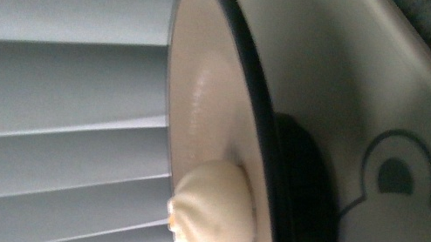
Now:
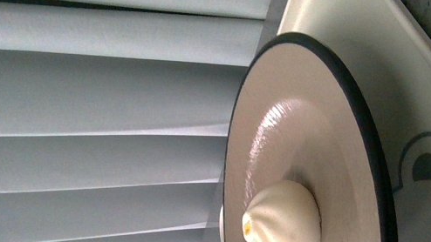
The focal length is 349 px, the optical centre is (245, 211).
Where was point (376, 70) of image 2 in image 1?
[328, 47]
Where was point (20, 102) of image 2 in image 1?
out of view
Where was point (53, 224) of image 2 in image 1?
[5, 230]
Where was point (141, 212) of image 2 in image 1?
[103, 211]
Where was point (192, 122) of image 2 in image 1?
[142, 113]
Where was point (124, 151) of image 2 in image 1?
[72, 148]
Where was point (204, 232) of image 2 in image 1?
hidden
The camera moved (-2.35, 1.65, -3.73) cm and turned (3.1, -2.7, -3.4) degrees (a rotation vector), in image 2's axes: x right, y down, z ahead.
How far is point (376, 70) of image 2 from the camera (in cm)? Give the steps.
In image 1: (328, 47)
Lens distortion: small
Corrected for the turn = (328, 47) rotated by (-3.1, 2.7, 3.4) degrees = (352, 73)
Shift in x = 352 − 376 = -24 px
Pixels from centre = 352 − 245 = 107 px
Depth = (focal length × move right − pixels from centre × move ahead) / shift = (349 × (-2.35) − 107 × (-3.73)) / (-24) = (-820.15 − (-399.11)) / (-24) = -421.04 / (-24) = 17.5 cm
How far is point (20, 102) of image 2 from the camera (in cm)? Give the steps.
In image 1: out of view, so can't triangulate
Depth by eye ≈ 36.9 cm
